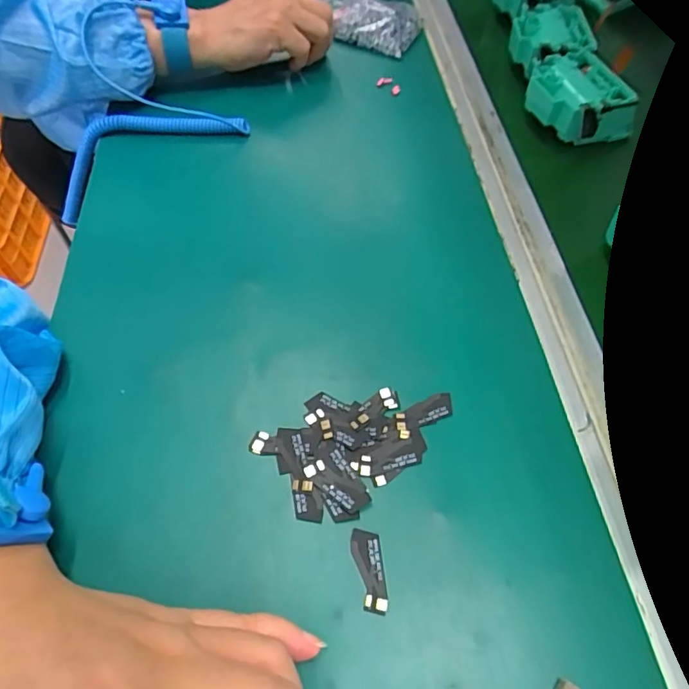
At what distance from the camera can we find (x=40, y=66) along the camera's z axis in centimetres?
38.7

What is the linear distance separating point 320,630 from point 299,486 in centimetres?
6.5

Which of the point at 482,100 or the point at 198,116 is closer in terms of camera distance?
the point at 198,116

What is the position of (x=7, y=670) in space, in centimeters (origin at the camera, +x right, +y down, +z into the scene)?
(-10.7, 10.3, 15.8)

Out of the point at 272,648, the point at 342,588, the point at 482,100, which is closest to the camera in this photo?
the point at 272,648

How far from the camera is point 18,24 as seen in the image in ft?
1.23

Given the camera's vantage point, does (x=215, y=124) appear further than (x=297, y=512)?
Yes

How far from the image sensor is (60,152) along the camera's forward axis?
624mm

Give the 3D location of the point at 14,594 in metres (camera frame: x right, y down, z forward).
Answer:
(-0.120, 0.091, 0.181)

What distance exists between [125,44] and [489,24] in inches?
16.67

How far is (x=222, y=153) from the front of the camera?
42.8cm

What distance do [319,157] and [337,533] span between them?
36.8 centimetres

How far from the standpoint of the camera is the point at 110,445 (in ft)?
0.91

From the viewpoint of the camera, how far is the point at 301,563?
23.9 cm

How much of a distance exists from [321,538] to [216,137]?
33.4cm

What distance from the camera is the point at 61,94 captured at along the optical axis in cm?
40.4

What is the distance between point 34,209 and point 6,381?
1.34 metres

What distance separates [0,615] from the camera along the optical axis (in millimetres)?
173

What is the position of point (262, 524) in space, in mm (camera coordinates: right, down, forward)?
(-40, 89, 247)

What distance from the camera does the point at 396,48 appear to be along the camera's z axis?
50.5 centimetres

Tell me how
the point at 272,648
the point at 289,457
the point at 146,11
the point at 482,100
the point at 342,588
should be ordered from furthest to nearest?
the point at 482,100
the point at 146,11
the point at 289,457
the point at 342,588
the point at 272,648

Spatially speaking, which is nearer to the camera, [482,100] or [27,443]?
[27,443]

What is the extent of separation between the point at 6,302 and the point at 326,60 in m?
0.38
